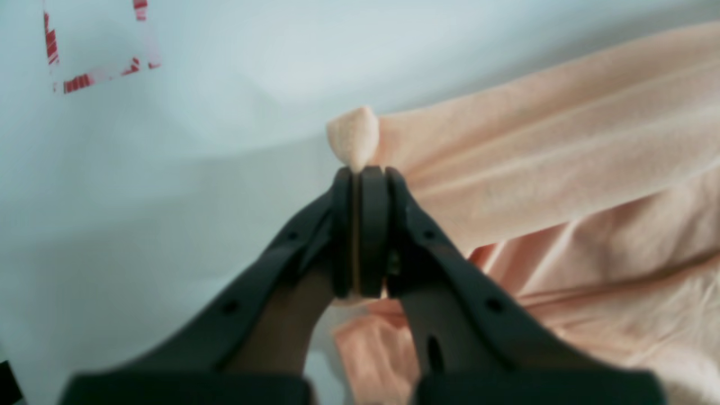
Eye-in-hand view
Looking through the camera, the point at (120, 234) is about 8.8 inches away.
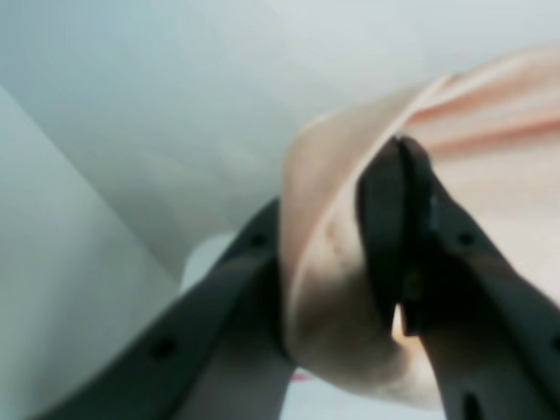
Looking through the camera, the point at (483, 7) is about 17.1 inches away.
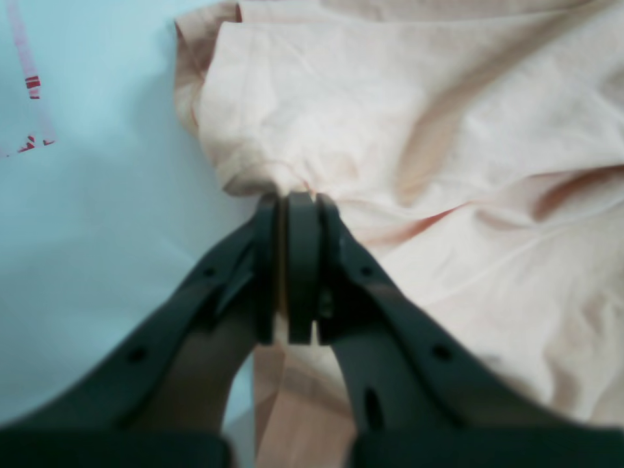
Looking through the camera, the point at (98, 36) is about 8.5 inches away.
